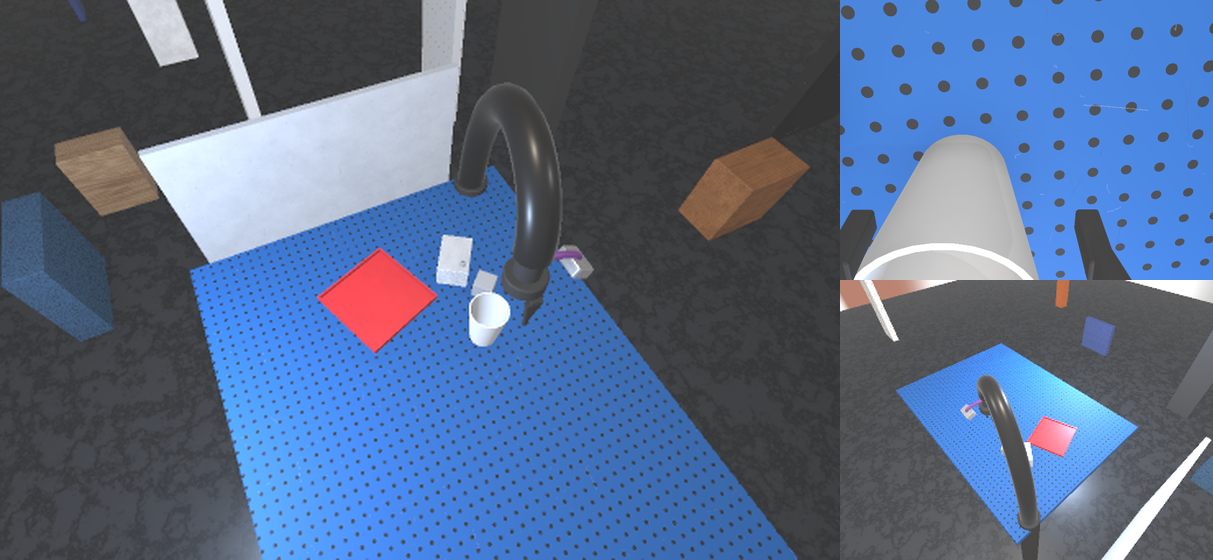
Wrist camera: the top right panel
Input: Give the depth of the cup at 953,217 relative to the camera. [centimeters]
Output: About 15.3cm.
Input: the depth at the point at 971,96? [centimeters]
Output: About 23.2cm.
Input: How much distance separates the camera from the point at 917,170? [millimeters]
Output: About 210mm.
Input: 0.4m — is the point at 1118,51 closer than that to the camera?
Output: Yes.
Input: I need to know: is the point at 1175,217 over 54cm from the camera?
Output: No.
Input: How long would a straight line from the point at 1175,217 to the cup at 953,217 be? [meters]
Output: About 0.190m.
